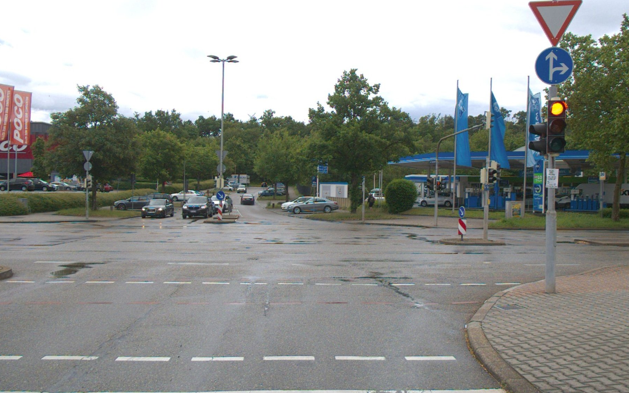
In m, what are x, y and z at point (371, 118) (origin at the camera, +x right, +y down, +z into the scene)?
(4.52, -5.83, 44.16)

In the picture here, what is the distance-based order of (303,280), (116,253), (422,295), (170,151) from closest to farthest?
(422,295) → (303,280) → (116,253) → (170,151)

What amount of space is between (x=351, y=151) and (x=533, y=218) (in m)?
13.8

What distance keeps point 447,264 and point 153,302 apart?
26.0ft

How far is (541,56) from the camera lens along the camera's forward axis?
9189mm

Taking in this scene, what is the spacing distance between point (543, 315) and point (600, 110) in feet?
104

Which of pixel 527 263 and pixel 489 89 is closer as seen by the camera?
pixel 527 263

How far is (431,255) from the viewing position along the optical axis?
16.2 m

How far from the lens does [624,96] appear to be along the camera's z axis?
101 feet

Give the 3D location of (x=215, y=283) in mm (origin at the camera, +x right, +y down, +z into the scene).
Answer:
(-1830, 1532, 10394)

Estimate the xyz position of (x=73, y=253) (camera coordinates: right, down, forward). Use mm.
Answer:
(-6547, 1471, 15318)

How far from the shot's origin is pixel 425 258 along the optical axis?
15086 mm

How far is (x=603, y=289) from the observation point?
9385mm

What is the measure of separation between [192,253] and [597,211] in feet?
120

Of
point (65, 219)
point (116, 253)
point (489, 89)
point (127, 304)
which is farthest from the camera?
point (489, 89)

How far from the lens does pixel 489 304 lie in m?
8.32

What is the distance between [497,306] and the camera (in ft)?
26.9

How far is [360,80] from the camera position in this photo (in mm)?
45716

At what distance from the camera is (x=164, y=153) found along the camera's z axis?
218 ft

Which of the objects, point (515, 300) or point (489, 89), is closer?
point (515, 300)

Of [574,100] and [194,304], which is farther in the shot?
[574,100]

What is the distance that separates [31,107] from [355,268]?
40.3m

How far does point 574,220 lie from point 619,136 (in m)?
5.79
